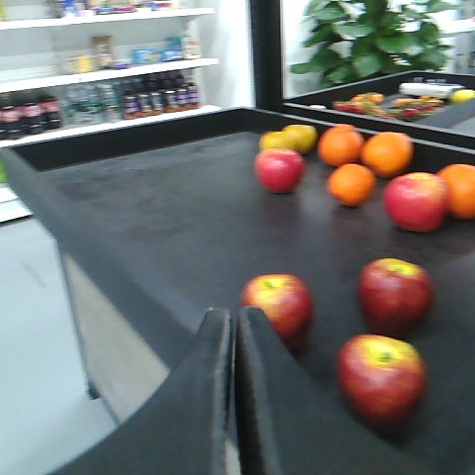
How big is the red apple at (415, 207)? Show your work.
Real size ≈ 9.3 cm
Edge pixels: (415, 172), (415, 231)
Size in the image = 231 - 172 = 59 px
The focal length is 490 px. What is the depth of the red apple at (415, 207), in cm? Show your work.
Depth = focal length · real size / size in the image = 490 · 9.3 / 59 = 77.2 cm
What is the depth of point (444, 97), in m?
1.645
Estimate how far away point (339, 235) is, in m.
0.801
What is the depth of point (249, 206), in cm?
93.9
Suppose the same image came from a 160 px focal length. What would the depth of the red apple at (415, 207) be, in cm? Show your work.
Depth = focal length · real size / size in the image = 160 · 9.3 / 59 = 25.2 cm
